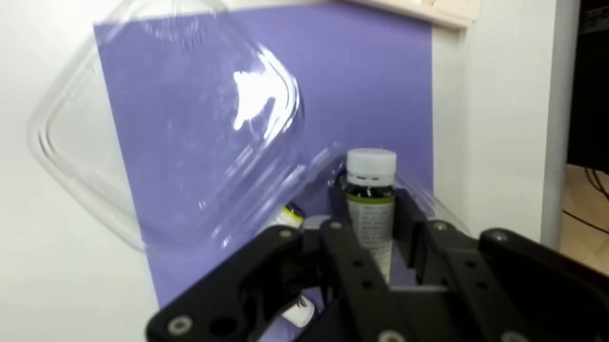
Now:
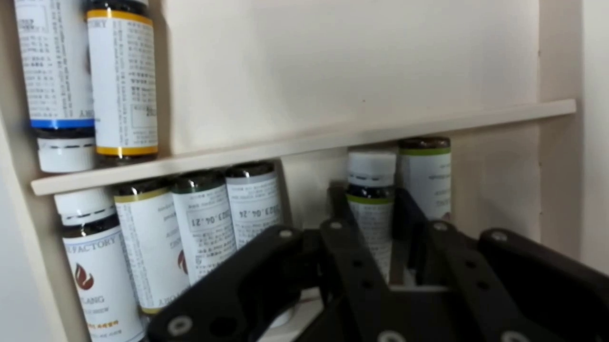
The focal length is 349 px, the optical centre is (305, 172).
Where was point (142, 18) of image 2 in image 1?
out of view
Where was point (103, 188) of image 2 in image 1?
out of view
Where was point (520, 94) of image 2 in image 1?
out of view
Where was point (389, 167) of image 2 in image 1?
moved
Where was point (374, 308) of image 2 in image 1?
on the gripper
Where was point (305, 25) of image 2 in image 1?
out of view
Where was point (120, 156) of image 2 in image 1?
out of view
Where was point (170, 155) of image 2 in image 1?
out of view
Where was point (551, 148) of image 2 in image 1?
out of view
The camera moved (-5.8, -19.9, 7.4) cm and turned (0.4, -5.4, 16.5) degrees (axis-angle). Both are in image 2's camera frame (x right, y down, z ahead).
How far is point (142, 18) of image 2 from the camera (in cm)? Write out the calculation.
Match in image 1: out of view, so can't triangulate
Depth ~ 14.3 cm
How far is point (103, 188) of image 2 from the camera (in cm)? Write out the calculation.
Match in image 1: out of view, so can't triangulate
Depth ~ 15.2 cm
